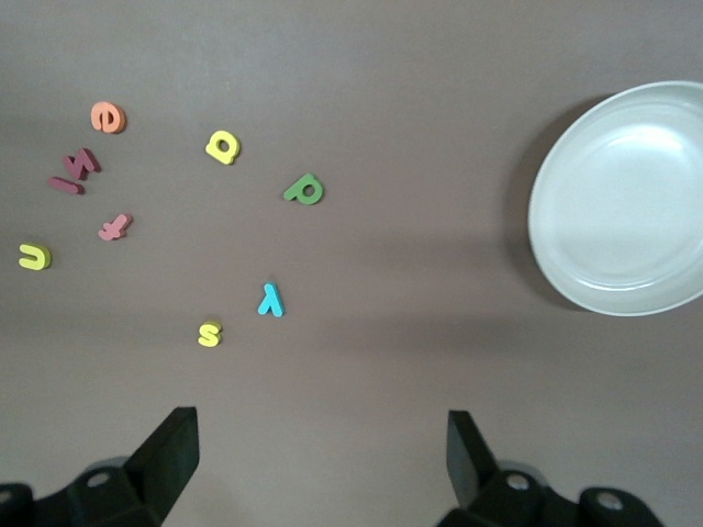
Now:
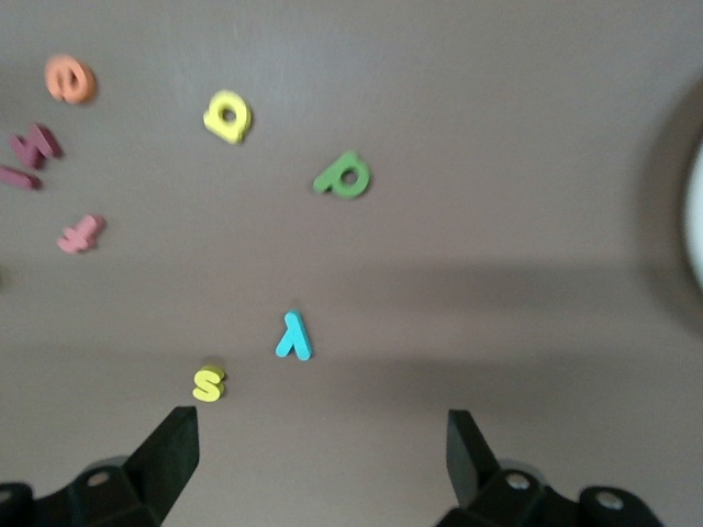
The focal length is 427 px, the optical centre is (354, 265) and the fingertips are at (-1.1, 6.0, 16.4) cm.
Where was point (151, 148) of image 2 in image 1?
[166, 167]
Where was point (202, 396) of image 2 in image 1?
[205, 343]
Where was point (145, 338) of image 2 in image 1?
[162, 302]
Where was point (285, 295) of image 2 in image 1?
[263, 271]
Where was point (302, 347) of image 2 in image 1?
[276, 308]
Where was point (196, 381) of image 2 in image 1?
[200, 332]
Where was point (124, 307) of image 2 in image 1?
[146, 279]
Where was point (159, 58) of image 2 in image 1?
[173, 105]
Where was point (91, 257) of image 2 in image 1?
[122, 243]
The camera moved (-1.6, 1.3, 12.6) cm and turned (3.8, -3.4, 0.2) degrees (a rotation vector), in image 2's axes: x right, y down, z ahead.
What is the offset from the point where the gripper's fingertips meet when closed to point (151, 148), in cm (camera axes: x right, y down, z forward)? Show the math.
Same point in image 1: (166, 167)
Lens distortion: small
Without the rotation = (166, 167) rotated by (-3.8, 3.4, -0.2) degrees = (197, 199)
Shift in y = 199 − 148 = 51 px
Pixels from centre = 199 − 265 = -66 px
Depth = (focal length × move down − pixels from centre × move ahead) ÷ shift = (427 × 1.3 − (-66) × 12.6) ÷ 51 = (555.1 − (-831.6)) ÷ 51 = 1386.7 ÷ 51 = 27.2 cm
Right of the camera = (x − centre x) × depth ÷ focal length = (151 − 354) × 27.2 ÷ 427 = -12.9 cm
Down from the camera = (y − centre y) × depth ÷ focal length = (148 − 265) × 27.2 ÷ 427 = -7.5 cm
From the fingertips = (right, down, depth) − fingertips = (-12.9, -7.5, 27.2) − (-1.1, 6.0, 16.4) = (-11.8, -13.5, 10.8) cm
Would closing now pinch that exact spot? no
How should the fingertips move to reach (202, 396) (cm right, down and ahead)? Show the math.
Same point in image 1: (205, 343)
Lens distortion: small
Without the rotation = (205, 343) rotated by (-3.8, 3.4, -0.2) degrees = (231, 371)
Shift in x = 231 − 202 = 29 px
Pixels from centre = 231 − 354 = -123 px
Depth = (focal length × move right − pixels from centre × move ahead) ÷ shift = (427 × (-1.6) − (-123) × 12.6) ÷ 29 = (-683.2 − (-1549.8)) ÷ 29 = 866.6 ÷ 29 = 29.9 cm
Right of the camera = (x − centre x) × depth ÷ focal length = (202 − 354) × 29.9 ÷ 427 = -10.6 cm
Down from the camera = (y − centre y) × depth ÷ focal length = (396 − 265) × 29.9 ÷ 427 = 9.2 cm
From the fingertips = (right, down, depth) − fingertips = (-10.6, 9.2, 29.9) − (-1.1, 6.0, 16.4) = (-9.5, 3.2, 13.5) cm
Would closing now pinch that exact spot? no
